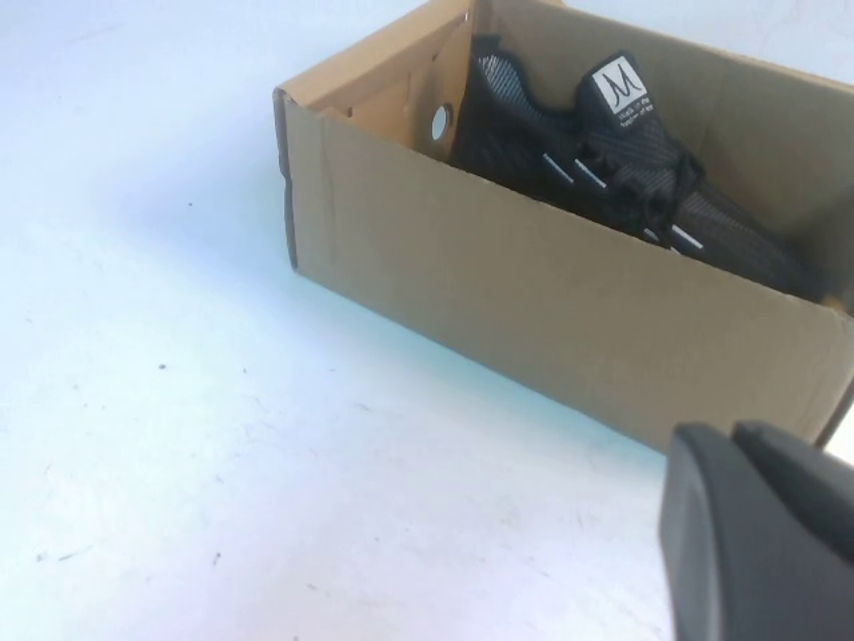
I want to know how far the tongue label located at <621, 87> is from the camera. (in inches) Roughly 19.3in from the viewpoint.
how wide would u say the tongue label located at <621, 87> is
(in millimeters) I'd estimate 25mm.
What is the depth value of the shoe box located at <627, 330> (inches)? It's roughly 15.1in from the lens.
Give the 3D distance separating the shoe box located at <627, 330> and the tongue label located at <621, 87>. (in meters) Somewhere around 0.183m.
